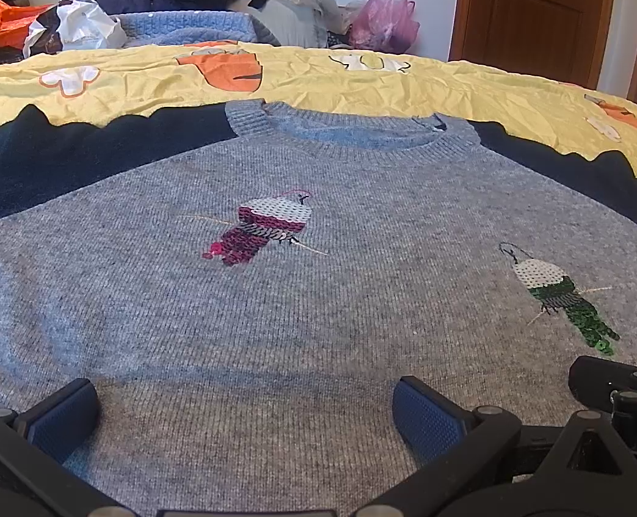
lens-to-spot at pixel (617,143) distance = 17 inches.
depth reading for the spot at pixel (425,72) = 20 inches.
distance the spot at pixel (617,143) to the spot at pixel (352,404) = 19 inches.
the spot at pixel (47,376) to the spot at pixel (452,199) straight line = 9 inches.
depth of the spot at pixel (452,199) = 10 inches.
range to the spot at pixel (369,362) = 6 inches.
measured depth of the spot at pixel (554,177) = 12 inches.
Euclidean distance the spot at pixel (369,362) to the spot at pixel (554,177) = 9 inches.
